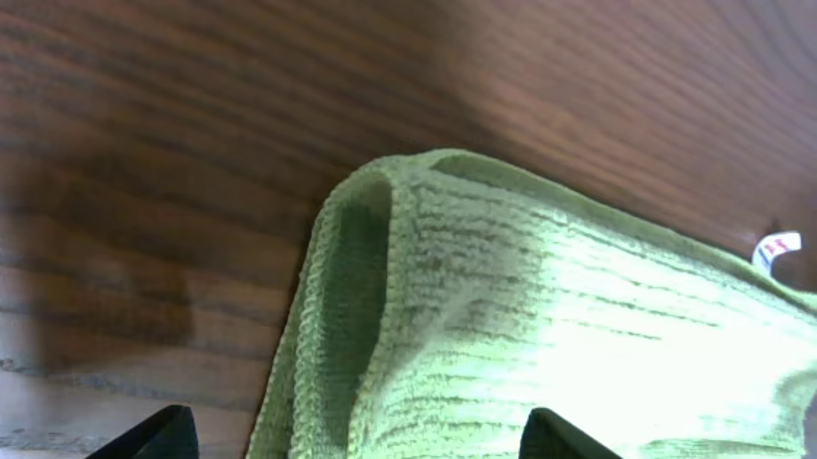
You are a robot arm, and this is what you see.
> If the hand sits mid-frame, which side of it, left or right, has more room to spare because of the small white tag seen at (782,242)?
left
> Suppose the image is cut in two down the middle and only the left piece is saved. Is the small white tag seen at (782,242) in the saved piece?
no
